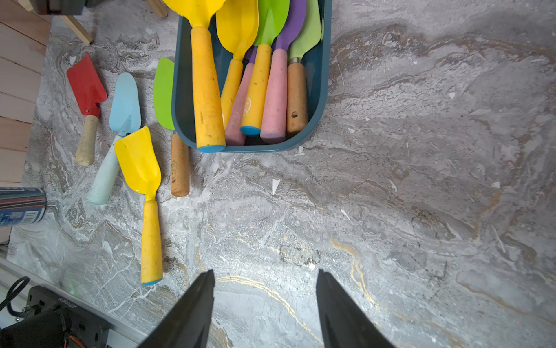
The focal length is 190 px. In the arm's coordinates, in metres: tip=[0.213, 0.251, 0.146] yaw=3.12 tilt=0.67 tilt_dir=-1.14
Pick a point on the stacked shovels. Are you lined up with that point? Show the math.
Stacked shovels: pixel (279, 87)
Spot straight below the gripper: (306, 234)
Offset right in the picture ≈ -0.018 m
Offset up in the picture ≈ 0.145 m
Picture right, in the arm's axes = (cos(yaw), sin(yaw)) = (cos(3.12), sin(3.12)) = (-1.000, 0.022)
Picture up, in the arm's axes = (-sin(yaw), cos(yaw)) = (-0.022, -1.000)
Move = offset right × picture right + offset up × picture up = -0.018 × (-1.000, 0.022) + 0.145 × (-0.022, -1.000) = (0.015, -0.145) m
New position = tip + move = (0.213, 0.251) + (0.015, -0.145) = (0.228, 0.106) m
Distance to move = √(0.015² + (-0.145)²) = 0.146 m
Lined up (within 0.02 m)? 0.146 ≥ 0.02, so no
